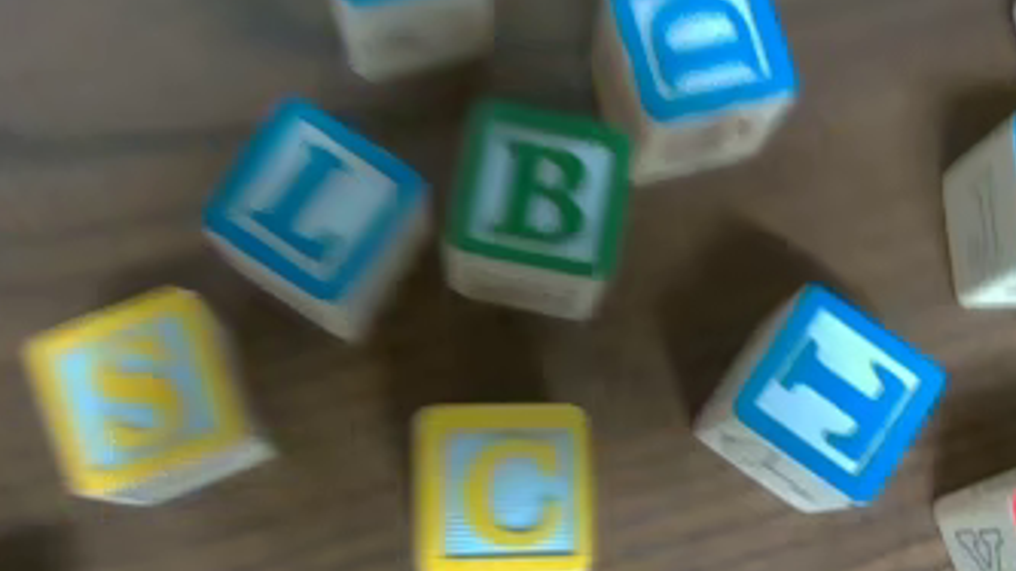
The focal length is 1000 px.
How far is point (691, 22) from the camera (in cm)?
18.9
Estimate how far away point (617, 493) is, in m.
0.204
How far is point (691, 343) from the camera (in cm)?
20.9
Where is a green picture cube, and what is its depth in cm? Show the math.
Position in the image: (538, 218)
Opposite edges: (454, 194), (625, 228)
Size in pixels = √((625 - 454)² + (228 - 194)²) = 174 px
Physical size ≈ 3.2 cm
Depth = focal length · physical size / size in pixels = 1000 · 3.2 / 174 = 18.4 cm
